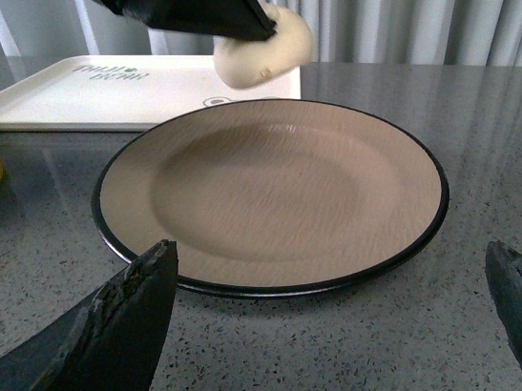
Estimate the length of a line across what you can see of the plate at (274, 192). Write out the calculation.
True span ~ 20.5 cm
Edges: (92, 204), (448, 192)
Span in the image = sqrt((448 - 92)**2 + (204 - 192)**2) = 356 px
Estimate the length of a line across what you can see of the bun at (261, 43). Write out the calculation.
True span ~ 7.0 cm
Edges: (214, 66), (307, 23)
Span in the image = sqrt((307 - 214)**2 + (66 - 23)**2) = 102 px
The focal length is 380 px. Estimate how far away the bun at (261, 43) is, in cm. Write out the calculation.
Depth = focal length * true span / span in the image = 380 * 7.0 / 102 = 26.1 cm
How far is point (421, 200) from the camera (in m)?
0.224
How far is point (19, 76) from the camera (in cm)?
57.9
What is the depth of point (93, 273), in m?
0.233
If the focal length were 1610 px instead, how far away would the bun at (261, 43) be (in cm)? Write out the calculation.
Depth = focal length * true span / span in the image = 1610 * 7.0 / 102 = 110.5 cm
